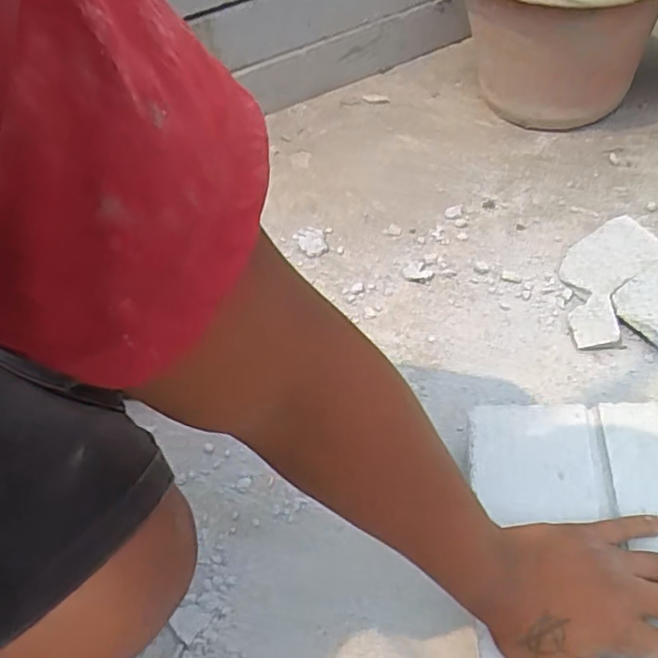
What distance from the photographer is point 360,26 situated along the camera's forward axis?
0.909 metres

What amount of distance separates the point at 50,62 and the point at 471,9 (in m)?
0.744

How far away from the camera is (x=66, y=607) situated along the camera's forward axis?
9.33 inches

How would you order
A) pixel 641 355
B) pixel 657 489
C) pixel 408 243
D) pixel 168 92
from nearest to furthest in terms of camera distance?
pixel 168 92, pixel 657 489, pixel 641 355, pixel 408 243

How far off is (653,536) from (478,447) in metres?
0.134

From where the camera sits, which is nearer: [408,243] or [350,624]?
[350,624]

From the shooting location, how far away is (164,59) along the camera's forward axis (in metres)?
0.164

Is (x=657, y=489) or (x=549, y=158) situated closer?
(x=657, y=489)

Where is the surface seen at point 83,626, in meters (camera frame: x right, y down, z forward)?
(-0.094, 0.116, 0.245)

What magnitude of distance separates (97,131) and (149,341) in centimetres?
6.0

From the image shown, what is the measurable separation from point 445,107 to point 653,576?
0.706 meters

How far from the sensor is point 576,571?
0.350m

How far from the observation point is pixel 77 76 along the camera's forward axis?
137mm

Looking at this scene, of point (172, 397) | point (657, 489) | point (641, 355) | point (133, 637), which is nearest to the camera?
point (172, 397)

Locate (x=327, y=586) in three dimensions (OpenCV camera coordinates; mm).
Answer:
(0, 208, 484)

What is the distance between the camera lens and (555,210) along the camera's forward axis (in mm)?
701

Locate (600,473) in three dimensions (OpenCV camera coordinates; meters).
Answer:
(0.202, 0.107, 0.424)

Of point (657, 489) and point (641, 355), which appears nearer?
point (657, 489)

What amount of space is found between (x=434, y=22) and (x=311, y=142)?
29.4cm

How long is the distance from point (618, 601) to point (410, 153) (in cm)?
63.7

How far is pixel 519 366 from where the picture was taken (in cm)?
57.8

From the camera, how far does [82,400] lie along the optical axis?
30.5 centimetres

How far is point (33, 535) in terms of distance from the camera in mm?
242
